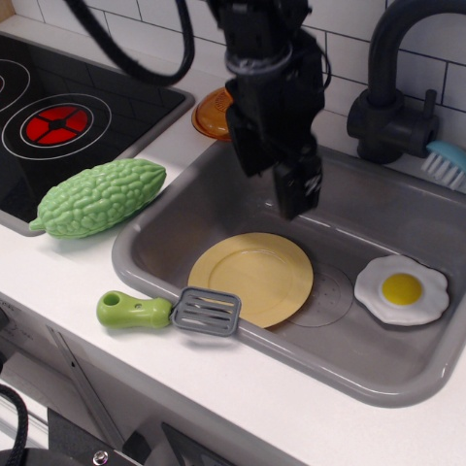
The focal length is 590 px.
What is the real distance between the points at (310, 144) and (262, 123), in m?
0.03
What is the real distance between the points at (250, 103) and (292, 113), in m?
0.03
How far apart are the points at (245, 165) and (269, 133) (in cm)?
7.0
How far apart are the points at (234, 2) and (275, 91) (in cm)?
5.6
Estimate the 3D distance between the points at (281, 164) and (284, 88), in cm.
4.6
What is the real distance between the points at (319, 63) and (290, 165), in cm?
6.3
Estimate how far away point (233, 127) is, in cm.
40.1
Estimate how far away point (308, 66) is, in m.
0.35
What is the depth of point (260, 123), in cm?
36.1
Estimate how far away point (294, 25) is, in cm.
32.8
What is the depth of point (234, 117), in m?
0.40
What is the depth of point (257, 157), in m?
0.43
